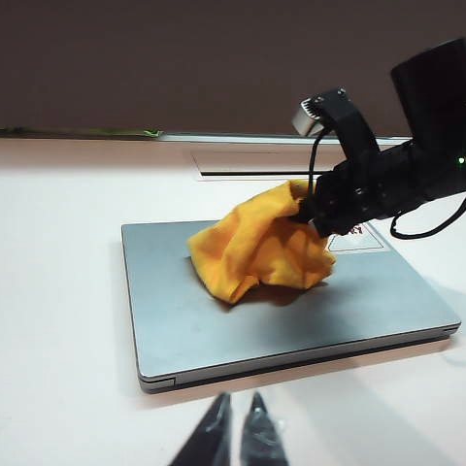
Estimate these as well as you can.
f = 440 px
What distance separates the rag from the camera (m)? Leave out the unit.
0.434
